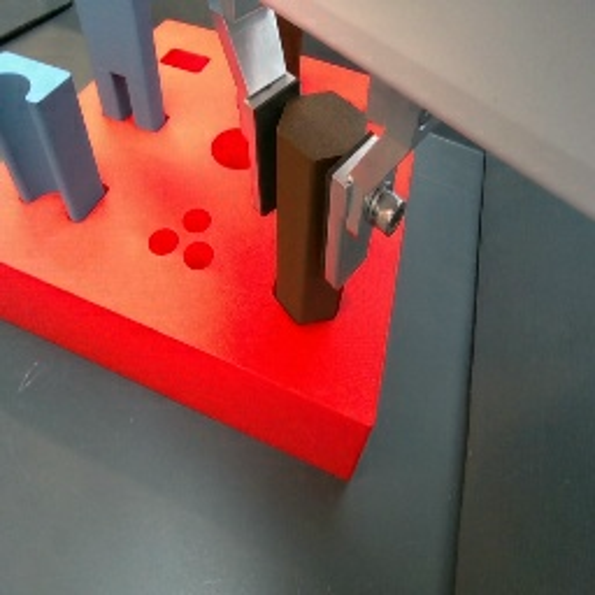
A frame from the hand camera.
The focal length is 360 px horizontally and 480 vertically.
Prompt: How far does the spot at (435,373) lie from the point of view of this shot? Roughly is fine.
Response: 222 millimeters

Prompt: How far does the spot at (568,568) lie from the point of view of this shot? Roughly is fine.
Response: 138 millimeters

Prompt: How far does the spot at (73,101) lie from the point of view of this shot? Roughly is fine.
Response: 170 millimeters

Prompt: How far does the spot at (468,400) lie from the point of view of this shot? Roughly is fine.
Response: 215 millimeters

